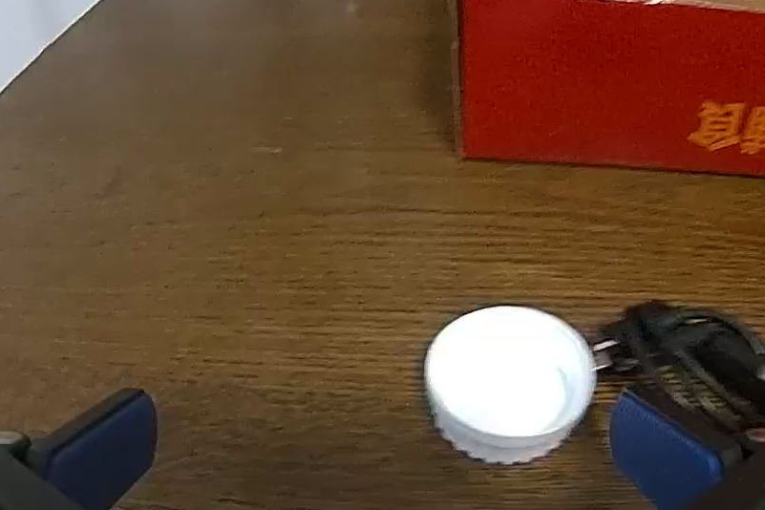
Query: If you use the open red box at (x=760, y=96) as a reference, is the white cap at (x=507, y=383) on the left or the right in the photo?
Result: left
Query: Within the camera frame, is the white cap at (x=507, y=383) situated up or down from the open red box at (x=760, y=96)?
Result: down
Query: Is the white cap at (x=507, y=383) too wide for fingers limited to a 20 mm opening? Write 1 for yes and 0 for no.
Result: 1
